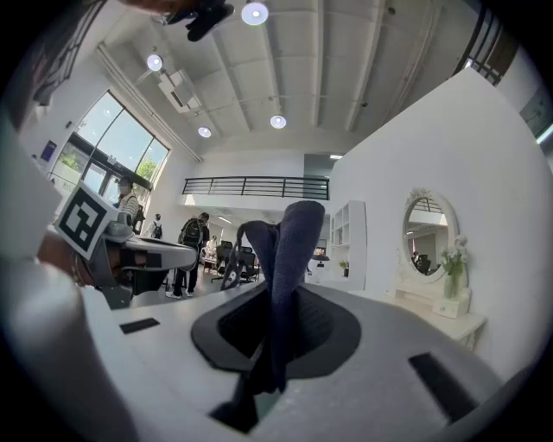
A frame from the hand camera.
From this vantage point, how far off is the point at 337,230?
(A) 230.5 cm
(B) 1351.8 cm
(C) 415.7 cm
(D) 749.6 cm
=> A
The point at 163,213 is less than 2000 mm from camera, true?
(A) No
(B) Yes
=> A
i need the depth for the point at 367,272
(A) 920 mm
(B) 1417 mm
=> B
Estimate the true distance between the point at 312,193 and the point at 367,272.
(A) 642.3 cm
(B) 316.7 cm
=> B
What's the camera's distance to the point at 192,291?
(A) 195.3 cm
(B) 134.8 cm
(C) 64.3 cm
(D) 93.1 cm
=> A
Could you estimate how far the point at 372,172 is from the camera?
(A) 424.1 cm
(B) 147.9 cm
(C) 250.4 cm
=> B
